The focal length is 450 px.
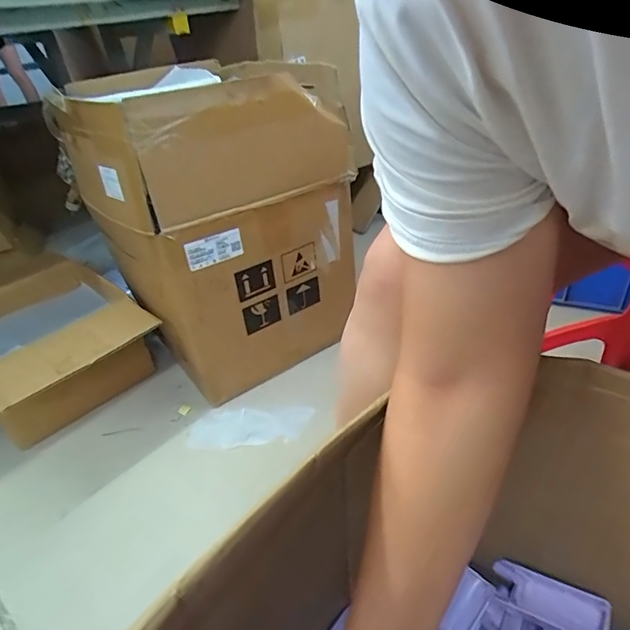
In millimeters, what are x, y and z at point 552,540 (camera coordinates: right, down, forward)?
(252, 239, 480)

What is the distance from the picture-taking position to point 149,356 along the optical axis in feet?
3.355

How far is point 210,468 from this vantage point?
0.787m

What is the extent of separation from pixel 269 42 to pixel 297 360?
86.7cm

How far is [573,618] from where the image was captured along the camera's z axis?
0.463 m

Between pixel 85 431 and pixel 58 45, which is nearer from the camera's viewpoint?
pixel 85 431

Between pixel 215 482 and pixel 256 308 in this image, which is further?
pixel 256 308

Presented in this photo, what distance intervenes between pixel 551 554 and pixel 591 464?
14.3 cm

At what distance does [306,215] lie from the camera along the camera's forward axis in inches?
34.32

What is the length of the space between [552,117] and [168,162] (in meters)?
0.590

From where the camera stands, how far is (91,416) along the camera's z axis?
3.014 ft

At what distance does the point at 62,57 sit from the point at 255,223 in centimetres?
156.1

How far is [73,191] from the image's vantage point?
0.992 metres

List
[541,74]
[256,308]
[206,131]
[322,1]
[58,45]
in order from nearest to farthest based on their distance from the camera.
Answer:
1. [541,74]
2. [206,131]
3. [256,308]
4. [322,1]
5. [58,45]

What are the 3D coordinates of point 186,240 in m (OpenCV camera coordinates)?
(-0.213, -0.124, 0.751)

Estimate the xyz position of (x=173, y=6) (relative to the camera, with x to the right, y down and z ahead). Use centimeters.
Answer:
(-35.1, -76.4, 112.1)

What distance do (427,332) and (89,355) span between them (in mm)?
664

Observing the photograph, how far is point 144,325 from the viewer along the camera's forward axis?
0.827 meters

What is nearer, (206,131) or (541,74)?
(541,74)

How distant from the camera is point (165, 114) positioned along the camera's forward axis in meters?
0.650

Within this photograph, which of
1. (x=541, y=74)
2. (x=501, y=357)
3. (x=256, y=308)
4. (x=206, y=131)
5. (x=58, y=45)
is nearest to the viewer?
(x=541, y=74)

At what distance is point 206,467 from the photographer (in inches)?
31.07

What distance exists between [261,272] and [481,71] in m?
0.689
